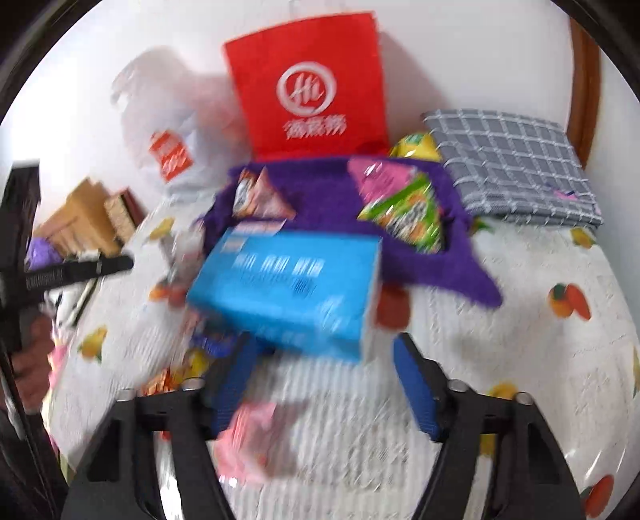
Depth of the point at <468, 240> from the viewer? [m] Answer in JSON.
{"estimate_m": 0.211}
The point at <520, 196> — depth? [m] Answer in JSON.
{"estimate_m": 0.253}
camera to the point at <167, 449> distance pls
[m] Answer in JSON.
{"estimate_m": 0.146}
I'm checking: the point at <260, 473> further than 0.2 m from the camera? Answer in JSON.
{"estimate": false}
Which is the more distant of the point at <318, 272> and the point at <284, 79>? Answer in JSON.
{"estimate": "point at <284, 79>"}
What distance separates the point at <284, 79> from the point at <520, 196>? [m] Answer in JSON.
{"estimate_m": 0.377}
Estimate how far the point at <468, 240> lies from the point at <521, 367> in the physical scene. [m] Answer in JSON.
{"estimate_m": 0.132}
